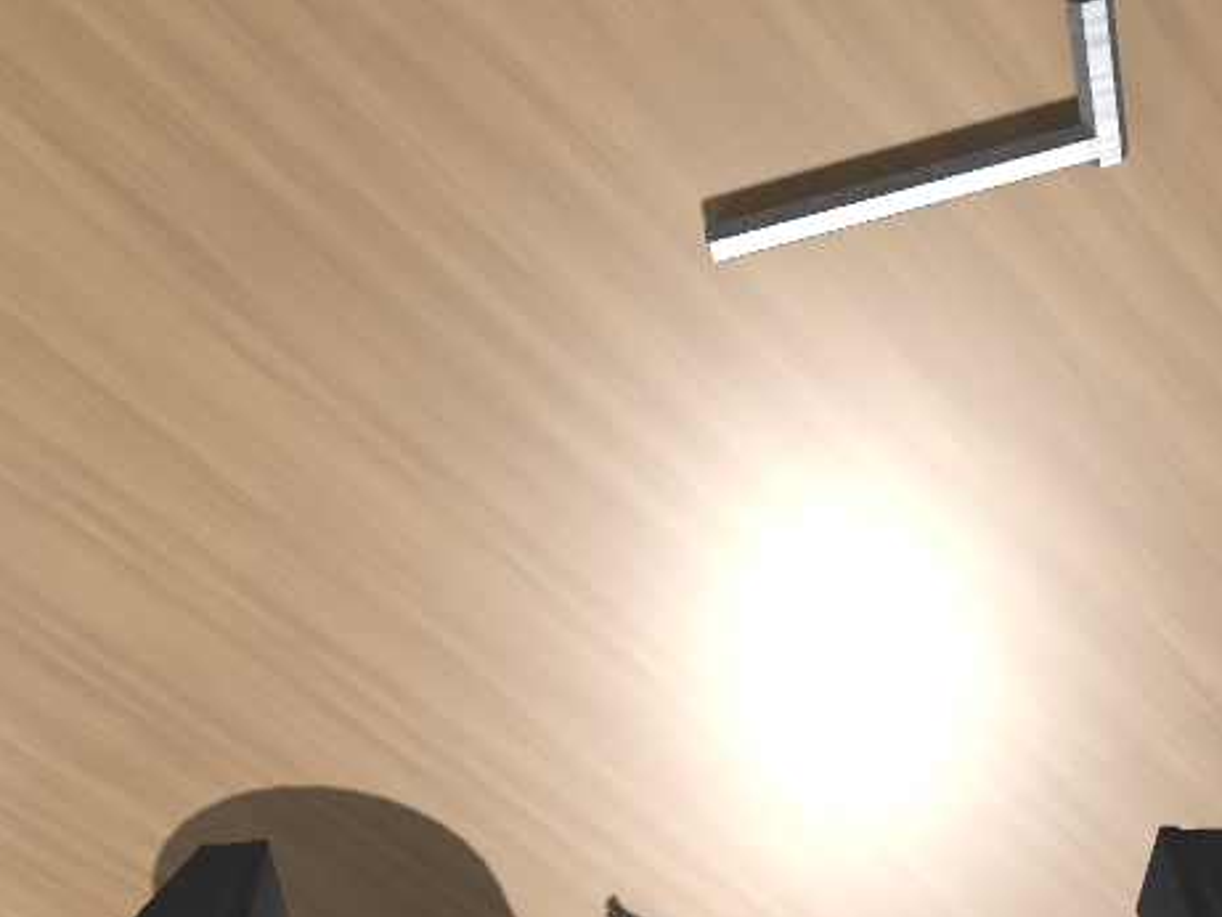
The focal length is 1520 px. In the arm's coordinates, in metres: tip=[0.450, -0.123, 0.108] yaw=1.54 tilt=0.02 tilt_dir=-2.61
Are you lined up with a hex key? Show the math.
Hex key: pixel (968, 170)
Where the gripper would land: (698, 415)
Offset right in the image ≈ 0.037 m
Offset up in the image ≈ 0.039 m
Image right, in the arm's axes = (cos(yaw), sin(yaw)) = (cos(1.54), sin(1.54)) = (0.031, 1.000)
Image up, in the arm's axes = (-sin(yaw), cos(yaw)) = (-1.000, 0.031)
Move = offset right × image right + offset up × image up = 0.037 × (0.031, 1.000) + 0.039 × (-1.000, 0.031) = (-0.038, 0.038) m
New position = tip + move = (0.450, -0.123) + (-0.038, 0.038) = (0.412, -0.085) m
Length of the move = √((-0.038)² + 0.038²) = 0.054 m
Lined up (within 0.02 m)? 0.054 ≥ 0.02, so no
